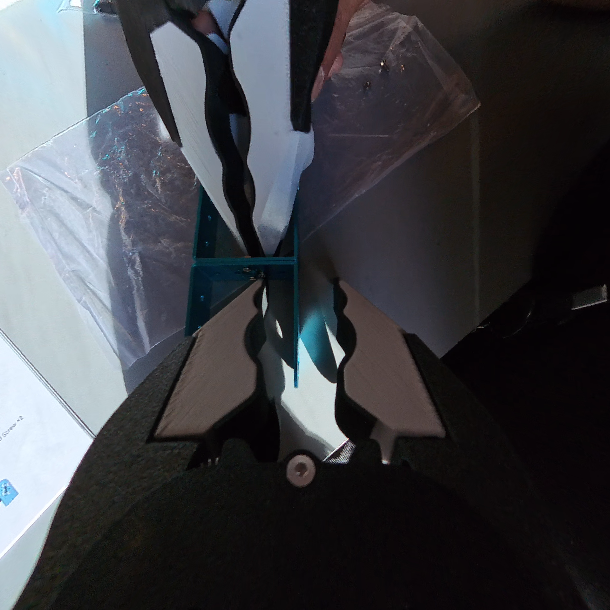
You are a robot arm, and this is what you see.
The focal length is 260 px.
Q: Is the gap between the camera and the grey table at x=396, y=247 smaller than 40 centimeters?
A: Yep.
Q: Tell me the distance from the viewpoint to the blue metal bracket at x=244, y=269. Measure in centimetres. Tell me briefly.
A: Around 14.0 centimeters.
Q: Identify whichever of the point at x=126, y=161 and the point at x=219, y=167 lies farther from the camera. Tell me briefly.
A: I'd go with the point at x=126, y=161.
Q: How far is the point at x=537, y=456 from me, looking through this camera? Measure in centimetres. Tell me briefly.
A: Looks like 12.4 centimeters.
